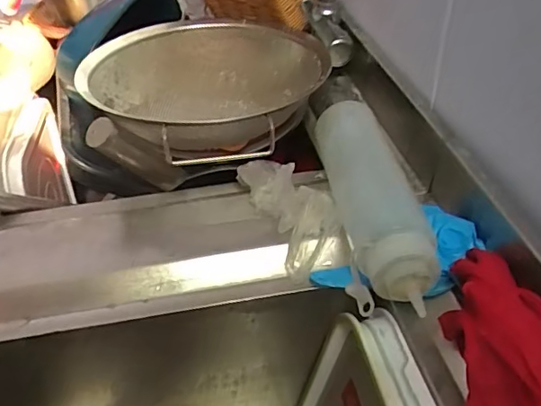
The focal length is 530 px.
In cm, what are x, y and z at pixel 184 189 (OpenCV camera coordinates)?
(-9.5, -1.4, 59.2)

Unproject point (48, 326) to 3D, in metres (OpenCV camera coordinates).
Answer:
(-0.187, 0.104, 0.449)

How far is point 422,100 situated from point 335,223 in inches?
7.43

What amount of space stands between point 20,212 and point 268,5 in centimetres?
41.2

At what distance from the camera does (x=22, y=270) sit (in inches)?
19.04

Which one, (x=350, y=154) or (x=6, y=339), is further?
(x=350, y=154)

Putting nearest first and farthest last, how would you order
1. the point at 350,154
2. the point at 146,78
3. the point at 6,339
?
the point at 6,339
the point at 350,154
the point at 146,78

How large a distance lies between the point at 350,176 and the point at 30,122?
50.5cm

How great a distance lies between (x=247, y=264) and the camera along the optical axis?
1.605 feet

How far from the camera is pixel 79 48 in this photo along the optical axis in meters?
0.687

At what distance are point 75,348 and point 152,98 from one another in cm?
32.0

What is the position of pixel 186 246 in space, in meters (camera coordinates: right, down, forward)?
(-0.080, 0.041, 0.505)

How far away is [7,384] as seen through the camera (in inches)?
18.20

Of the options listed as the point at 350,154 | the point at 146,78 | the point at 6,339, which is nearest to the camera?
the point at 6,339

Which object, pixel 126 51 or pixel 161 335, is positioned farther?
pixel 126 51

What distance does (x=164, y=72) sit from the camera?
686 mm

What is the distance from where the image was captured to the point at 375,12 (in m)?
1.015

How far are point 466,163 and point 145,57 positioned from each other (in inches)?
16.57

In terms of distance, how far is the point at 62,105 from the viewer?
705mm

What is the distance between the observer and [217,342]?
51.1 cm

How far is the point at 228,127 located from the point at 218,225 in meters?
0.096

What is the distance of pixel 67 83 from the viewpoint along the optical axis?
2.309 feet
